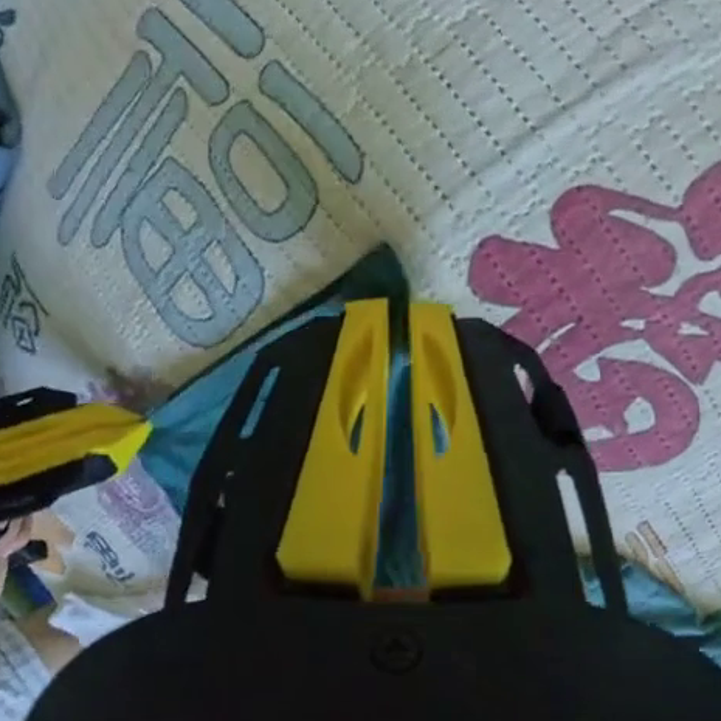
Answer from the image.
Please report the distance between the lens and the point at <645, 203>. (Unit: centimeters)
9.5
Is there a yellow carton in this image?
nope
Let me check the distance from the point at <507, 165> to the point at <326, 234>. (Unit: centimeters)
5.7
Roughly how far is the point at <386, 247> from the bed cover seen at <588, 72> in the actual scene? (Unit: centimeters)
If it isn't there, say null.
7.5
